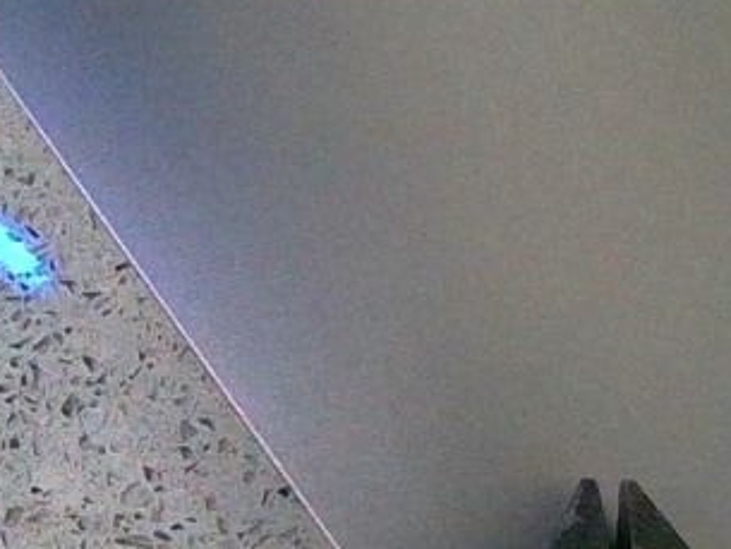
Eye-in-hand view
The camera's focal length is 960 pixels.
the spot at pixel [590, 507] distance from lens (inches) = 4
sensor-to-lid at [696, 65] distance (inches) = 5
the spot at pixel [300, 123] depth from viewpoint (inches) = 5
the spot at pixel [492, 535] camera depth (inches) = 4
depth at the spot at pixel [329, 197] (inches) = 5
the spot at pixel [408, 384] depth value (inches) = 5
